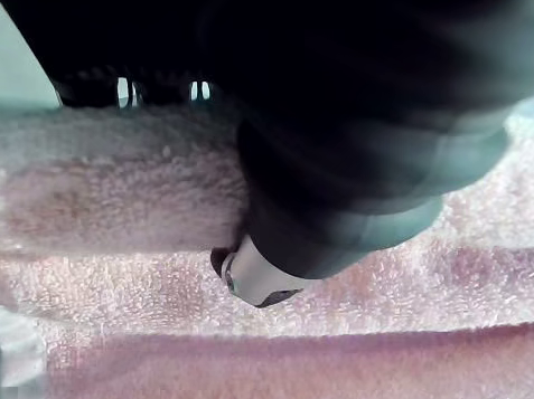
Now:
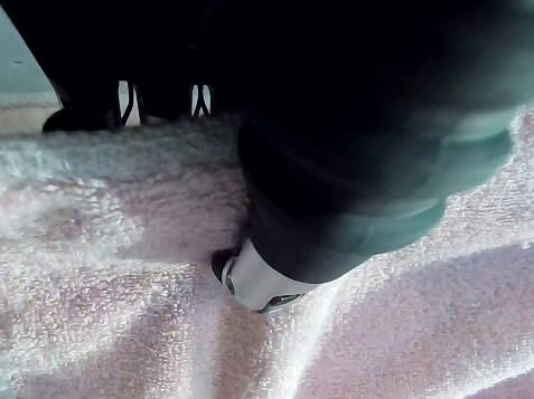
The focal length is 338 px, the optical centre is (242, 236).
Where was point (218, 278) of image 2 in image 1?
moved
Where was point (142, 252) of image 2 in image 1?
moved
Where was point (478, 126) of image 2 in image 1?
on the gripper
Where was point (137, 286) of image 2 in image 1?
moved
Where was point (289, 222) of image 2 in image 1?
on the gripper
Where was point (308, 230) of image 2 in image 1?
on the gripper
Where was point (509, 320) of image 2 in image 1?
out of view
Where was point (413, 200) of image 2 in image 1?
on the gripper
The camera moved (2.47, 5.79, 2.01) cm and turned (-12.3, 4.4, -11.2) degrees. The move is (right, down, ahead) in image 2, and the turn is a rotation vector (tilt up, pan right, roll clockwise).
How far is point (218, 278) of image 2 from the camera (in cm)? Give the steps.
Match in image 1: it moved, so can't triangulate
Estimated depth ≈ 11.7 cm
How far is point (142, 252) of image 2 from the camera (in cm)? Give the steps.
Match in image 1: it moved, so can't triangulate
Estimated depth ≈ 11.0 cm
